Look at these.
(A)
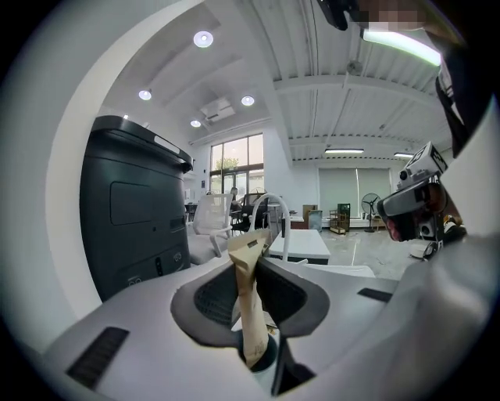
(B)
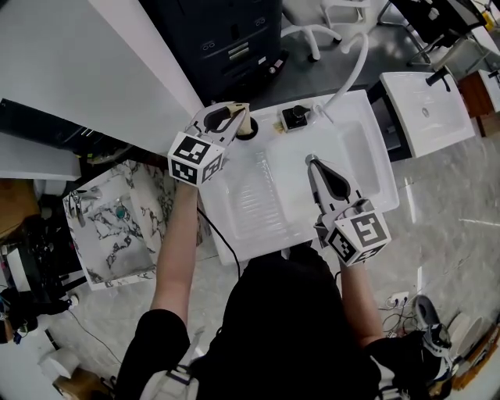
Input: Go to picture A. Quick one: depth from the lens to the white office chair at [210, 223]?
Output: 4 feet
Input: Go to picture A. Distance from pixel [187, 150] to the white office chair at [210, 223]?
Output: 22 feet
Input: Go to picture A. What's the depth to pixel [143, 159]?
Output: 1 foot
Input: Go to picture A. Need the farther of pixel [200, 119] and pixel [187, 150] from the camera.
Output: pixel [187, 150]
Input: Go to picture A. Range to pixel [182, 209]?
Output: 2 feet
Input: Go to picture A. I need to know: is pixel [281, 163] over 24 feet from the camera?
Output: no
